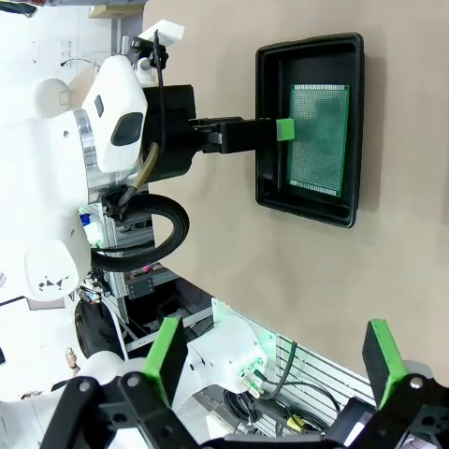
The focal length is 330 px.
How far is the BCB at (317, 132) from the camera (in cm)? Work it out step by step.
Actual span ≈ 12.1 cm
Endpoints: (315, 191), (320, 84)
Span in pixels = √((320 − 315)² + (191 − 84)²) = 107 px
Distance from the camera = focal length × actual span / span in pixels = 330 × 12.1 / 107 = 37.3 cm
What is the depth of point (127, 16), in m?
2.515
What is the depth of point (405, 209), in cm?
30.6
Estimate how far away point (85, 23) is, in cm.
239.1
